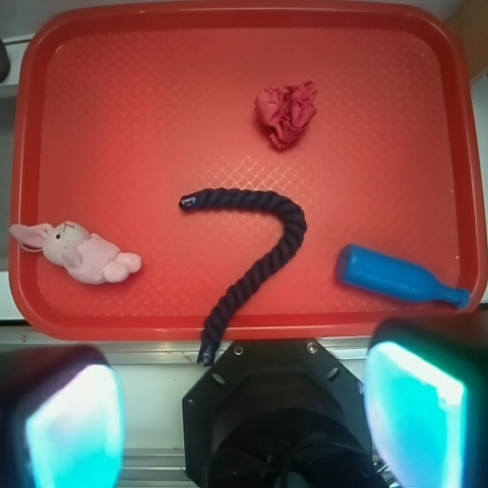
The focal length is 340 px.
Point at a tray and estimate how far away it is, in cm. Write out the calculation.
Position in the image: (143, 92)
Edge pixels: (14, 175), (477, 163)
Apparent size = sqrt((477 - 14)^2 + (175 - 163)^2) = 463 px
Actual size ≈ 40.9 cm
Depth = focal length * actual size / apparent size = 340 * 40.9 / 463 = 30.0 cm
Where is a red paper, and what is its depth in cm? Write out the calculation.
Position in the image: (287, 113)
Edge pixels: (283, 86), (293, 145)
Apparent size = sqrt((293 - 283)^2 + (145 - 86)^2) = 60 px
Actual size ≈ 5.1 cm
Depth = focal length * actual size / apparent size = 340 * 5.1 / 60 = 28.9 cm
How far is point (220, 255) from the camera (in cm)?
29.0
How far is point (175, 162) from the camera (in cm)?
29.5
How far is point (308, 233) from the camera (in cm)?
29.3
